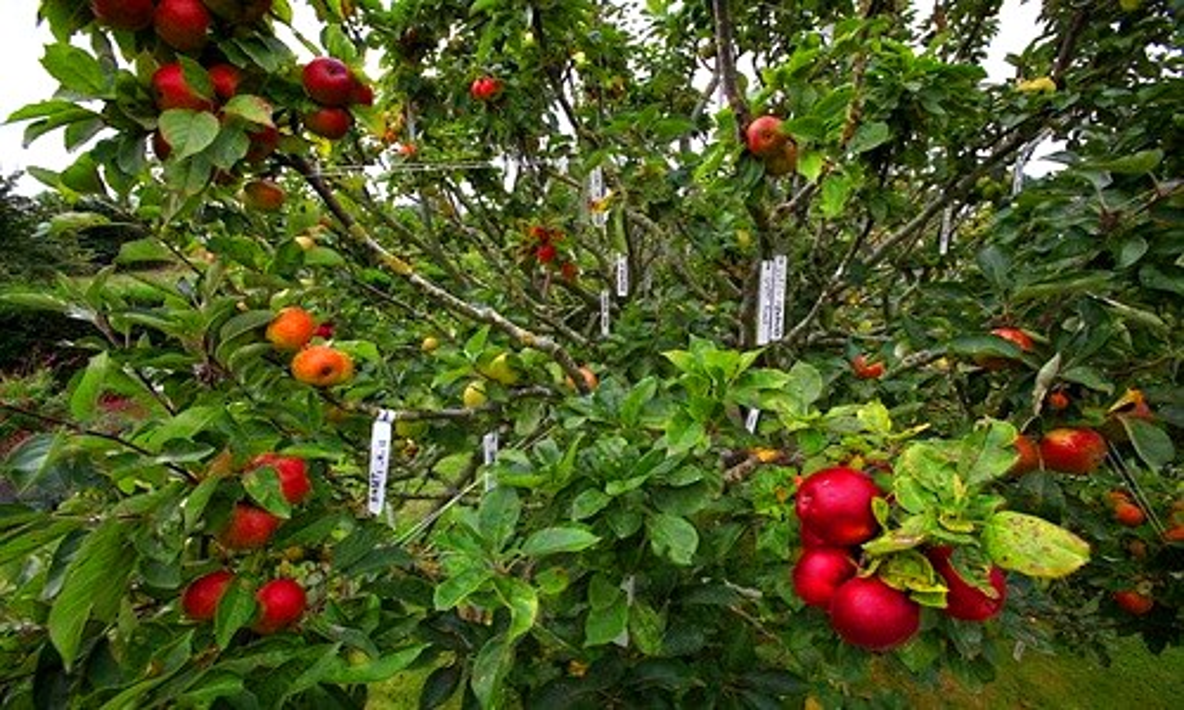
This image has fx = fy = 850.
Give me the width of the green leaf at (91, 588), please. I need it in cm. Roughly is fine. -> 4
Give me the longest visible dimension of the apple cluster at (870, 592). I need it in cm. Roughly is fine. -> 17
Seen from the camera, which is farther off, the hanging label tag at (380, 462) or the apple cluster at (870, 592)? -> hanging label tag
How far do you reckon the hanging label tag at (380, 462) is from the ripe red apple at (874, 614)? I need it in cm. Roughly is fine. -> 54
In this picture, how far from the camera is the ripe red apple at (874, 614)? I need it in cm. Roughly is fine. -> 62
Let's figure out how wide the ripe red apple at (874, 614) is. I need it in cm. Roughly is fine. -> 7
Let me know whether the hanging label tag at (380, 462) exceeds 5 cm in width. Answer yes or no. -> No.
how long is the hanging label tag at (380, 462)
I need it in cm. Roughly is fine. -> 11
